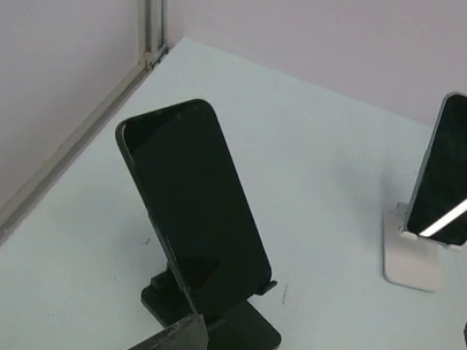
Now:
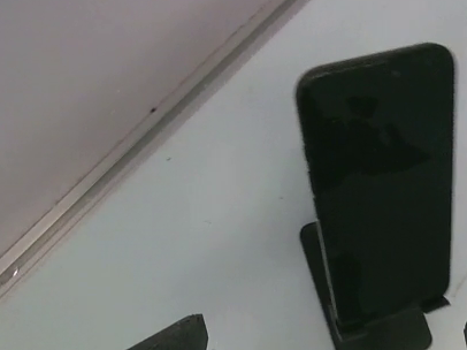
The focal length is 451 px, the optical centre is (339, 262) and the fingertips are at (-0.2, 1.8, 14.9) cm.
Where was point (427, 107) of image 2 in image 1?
[206, 138]
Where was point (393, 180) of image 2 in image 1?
[203, 190]
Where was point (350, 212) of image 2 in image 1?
[180, 218]
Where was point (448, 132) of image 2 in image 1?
[226, 155]
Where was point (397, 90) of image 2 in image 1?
[183, 127]
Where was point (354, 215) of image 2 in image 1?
[185, 221]
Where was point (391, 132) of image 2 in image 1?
[189, 157]
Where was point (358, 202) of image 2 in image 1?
[184, 209]
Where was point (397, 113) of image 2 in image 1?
[188, 143]
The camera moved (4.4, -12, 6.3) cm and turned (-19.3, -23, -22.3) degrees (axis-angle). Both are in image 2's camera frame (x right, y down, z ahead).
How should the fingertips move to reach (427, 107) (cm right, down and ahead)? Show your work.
Match in image 1: (206, 138)
Lens distortion: small
Without the rotation = (206, 138) rotated by (19.3, 23, 22.3) degrees = (481, -58)
Parallax in y = -58 - 107 = -165 px
Pixels from centre = -58 - 262 = -320 px
Depth = (focal length × move down - pixels from centre × move ahead) / parallax = (451 × (-12) - (-320) × 6.3) / (-165) = (-5412 - (-2016)) / (-165) = -3396 / (-165) = 20.6 cm
Right of the camera = (x - centre x) × depth / focal length = (427 - 339) × 20.6 / 451 = 4.0 cm
Down from the camera = (y - centre y) × depth / focal length = (107 - 262) × 20.6 / 451 = -7.1 cm
Offset = (right, down, depth) - fingertips = (4.0, -7.1, 20.6) - (-0.2, 1.8, 14.9) = (4.2, -8.9, 5.7) cm
Would the fingertips close on that exact spot? no
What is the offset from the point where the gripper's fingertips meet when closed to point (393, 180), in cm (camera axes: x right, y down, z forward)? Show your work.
Match in image 1: (203, 190)
Lens distortion: small
Without the rotation = (203, 190) rotated by (19.3, 23, 22.3) degrees = (453, 8)
Parallax in y = 8 - 180 = -172 px
Pixels from centre = 8 - 262 = -254 px
Depth = (focal length × move down - pixels from centre × move ahead) / parallax = (451 × (-12) - (-254) × 6.3) / (-172) = (-5412 - (-1600.2)) / (-172) = -3811.8 / (-172) = 22.2 cm
Right of the camera = (x - centre x) × depth / focal length = (393 - 339) × 22.2 / 451 = 2.7 cm
Down from the camera = (y - centre y) × depth / focal length = (180 - 262) × 22.2 / 451 = -4.0 cm
Offset = (right, down, depth) - fingertips = (2.7, -4.0, 22.2) - (-0.2, 1.8, 14.9) = (2.9, -5.8, 7.3) cm
Would the fingertips close on that exact spot? no
